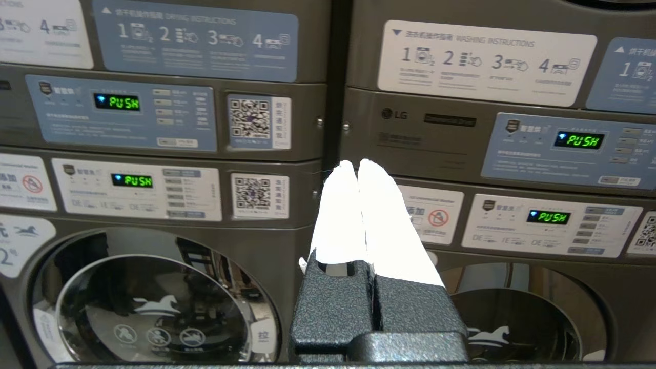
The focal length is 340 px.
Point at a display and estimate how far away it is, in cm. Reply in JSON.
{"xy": [577, 140], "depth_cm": 50.6}
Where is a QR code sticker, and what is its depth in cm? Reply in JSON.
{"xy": [249, 110], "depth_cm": 53.4}
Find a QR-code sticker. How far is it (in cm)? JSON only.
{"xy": [260, 191], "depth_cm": 59.6}
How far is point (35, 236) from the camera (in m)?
0.63
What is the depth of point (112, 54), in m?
0.49
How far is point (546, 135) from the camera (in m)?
0.50
